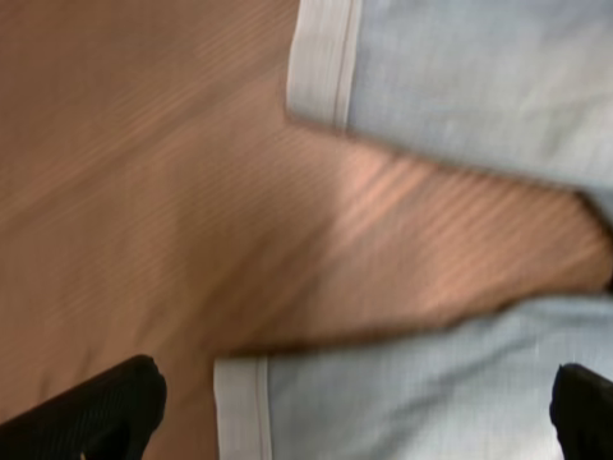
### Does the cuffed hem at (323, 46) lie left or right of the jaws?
left

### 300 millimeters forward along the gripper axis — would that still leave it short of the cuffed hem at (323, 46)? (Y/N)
N

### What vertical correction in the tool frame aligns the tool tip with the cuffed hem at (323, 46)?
62 millimeters up

